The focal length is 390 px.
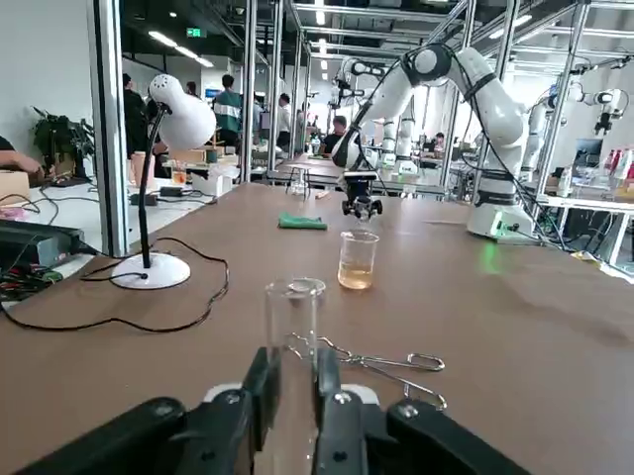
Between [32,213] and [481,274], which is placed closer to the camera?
[481,274]

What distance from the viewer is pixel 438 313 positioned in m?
0.67

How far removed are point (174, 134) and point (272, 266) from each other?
32.7cm

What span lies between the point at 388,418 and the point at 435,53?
130.9 centimetres

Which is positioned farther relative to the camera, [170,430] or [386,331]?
[386,331]

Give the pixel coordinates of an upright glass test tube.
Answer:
(294,332)

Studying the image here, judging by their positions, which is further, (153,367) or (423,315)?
(423,315)

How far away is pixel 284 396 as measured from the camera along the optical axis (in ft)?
0.44

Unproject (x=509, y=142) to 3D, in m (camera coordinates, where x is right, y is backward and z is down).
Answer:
(0.576, -1.152, -0.305)

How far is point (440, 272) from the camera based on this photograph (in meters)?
0.88

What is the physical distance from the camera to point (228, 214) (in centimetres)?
127.0

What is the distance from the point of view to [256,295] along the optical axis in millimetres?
682

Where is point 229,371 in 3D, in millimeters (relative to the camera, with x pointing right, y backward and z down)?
(-108, -465, 156)

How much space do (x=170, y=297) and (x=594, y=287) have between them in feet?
2.95

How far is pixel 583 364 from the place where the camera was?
543mm

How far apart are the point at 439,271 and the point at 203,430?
2.790 feet

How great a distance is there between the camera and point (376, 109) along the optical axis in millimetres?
1302

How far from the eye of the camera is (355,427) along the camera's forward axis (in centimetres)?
9.3
